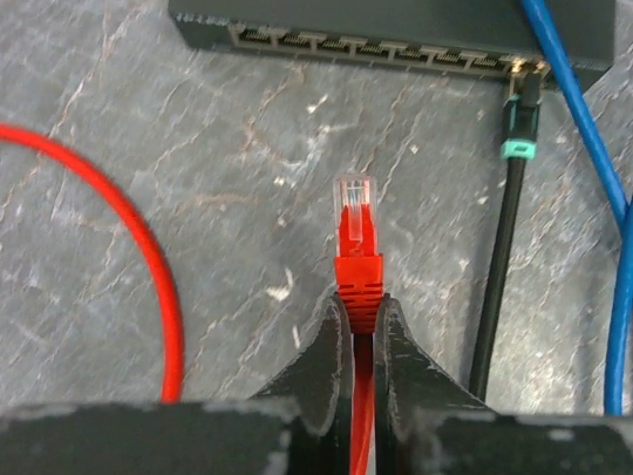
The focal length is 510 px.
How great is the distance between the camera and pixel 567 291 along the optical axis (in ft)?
0.603

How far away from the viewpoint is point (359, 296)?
0.136 m

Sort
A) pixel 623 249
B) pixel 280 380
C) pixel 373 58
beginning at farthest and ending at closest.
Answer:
pixel 373 58
pixel 623 249
pixel 280 380

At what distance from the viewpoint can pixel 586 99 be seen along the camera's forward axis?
0.194 meters

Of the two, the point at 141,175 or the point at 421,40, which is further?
the point at 141,175

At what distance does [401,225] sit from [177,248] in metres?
0.084

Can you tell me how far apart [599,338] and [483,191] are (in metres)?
0.071

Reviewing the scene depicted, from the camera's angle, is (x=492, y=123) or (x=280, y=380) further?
(x=492, y=123)

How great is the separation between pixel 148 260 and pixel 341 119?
0.090 metres

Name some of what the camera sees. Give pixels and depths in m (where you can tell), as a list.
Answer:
- black cable (502, 258)
- red plug (356, 229): 0.137 m
- switch (396, 0): 0.179 m

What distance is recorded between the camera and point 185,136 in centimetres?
20.2

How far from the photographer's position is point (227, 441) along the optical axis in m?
0.033

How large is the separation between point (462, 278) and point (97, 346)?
136 mm

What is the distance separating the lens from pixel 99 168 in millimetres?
202

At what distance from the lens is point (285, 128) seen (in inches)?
7.88

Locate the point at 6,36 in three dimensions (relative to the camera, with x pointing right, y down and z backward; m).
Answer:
(-0.119, -0.078, -0.212)

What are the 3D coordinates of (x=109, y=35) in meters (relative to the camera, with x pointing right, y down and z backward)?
(-0.080, -0.079, -0.210)

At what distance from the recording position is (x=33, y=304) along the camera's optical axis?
196mm
